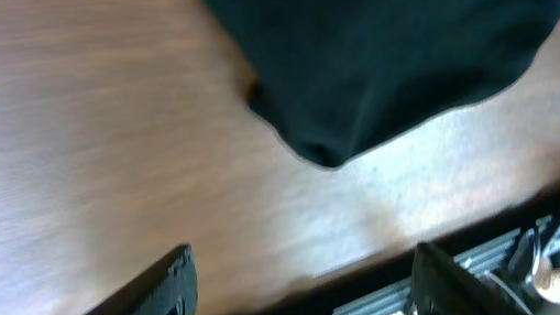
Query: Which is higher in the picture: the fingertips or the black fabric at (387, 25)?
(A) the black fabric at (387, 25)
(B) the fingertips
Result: A
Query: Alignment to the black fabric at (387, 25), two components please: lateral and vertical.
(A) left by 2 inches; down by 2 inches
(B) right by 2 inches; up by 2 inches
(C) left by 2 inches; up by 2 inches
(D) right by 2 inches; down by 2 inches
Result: B
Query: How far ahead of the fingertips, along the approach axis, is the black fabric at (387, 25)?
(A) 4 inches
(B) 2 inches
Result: A
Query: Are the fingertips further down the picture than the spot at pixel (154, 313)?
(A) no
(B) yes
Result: A
